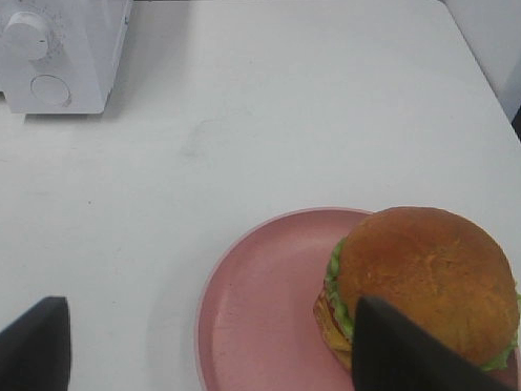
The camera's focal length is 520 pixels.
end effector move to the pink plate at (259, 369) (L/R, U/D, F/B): 1.4 inches right; 6.5 inches down; 7.4 inches forward.
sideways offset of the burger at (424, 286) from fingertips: 4.6 inches right.
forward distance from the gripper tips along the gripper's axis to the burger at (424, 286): 5.7 inches.
